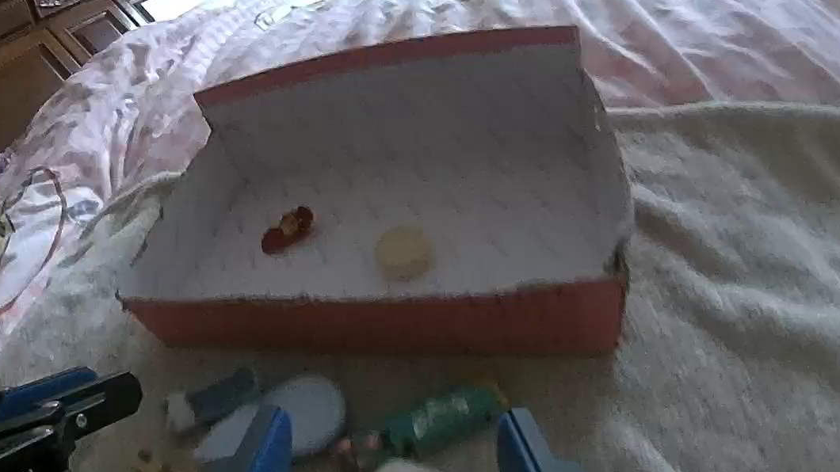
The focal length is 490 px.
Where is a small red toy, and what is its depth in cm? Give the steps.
Pixel: (293, 228)
Edge pixels: (261, 248), (312, 213)
Size in the image = √((312 − 261)² + (248 − 213)²) = 62 px
True size ≈ 4.2 cm
Depth = focal length × true size / size in the image = 490 × 4.2 / 62 = 33.2 cm
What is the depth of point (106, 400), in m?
0.17
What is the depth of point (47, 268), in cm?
44.8
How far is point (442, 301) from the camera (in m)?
0.20
